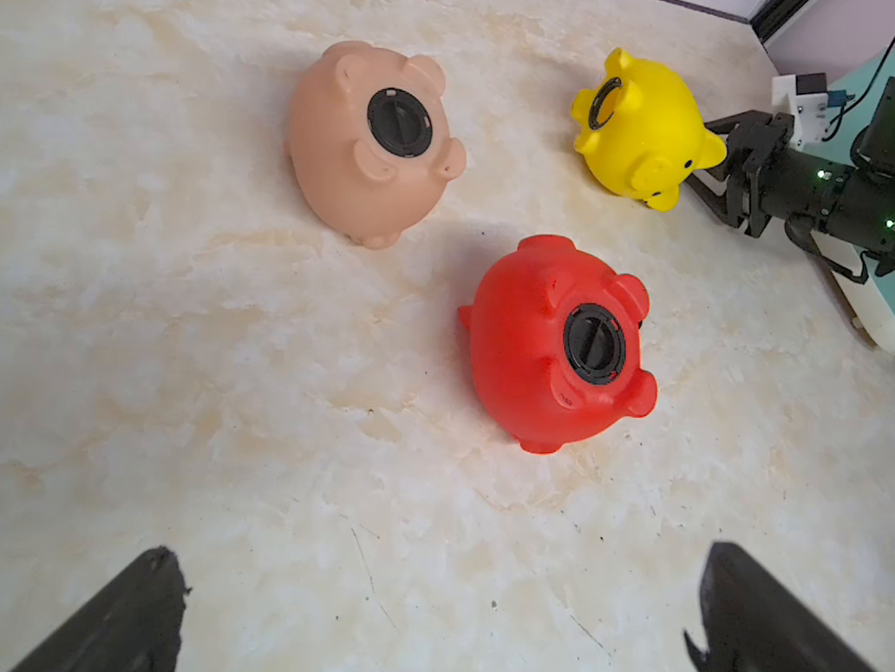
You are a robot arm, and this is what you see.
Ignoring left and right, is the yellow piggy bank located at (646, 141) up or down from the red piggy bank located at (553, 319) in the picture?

up

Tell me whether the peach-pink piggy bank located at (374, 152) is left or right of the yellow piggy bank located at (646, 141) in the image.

left

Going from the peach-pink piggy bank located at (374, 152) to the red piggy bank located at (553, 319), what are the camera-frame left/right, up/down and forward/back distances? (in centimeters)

right 10.0, down 8.8, back 1.2

